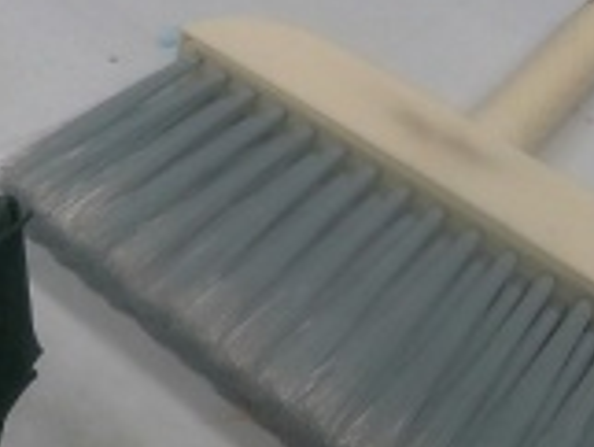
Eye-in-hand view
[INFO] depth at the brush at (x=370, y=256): 0.180 m
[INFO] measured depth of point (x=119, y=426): 0.152 m
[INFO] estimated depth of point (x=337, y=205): 0.188 m
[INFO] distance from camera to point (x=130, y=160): 0.183 m
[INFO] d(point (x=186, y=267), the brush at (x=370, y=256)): 0.042 m
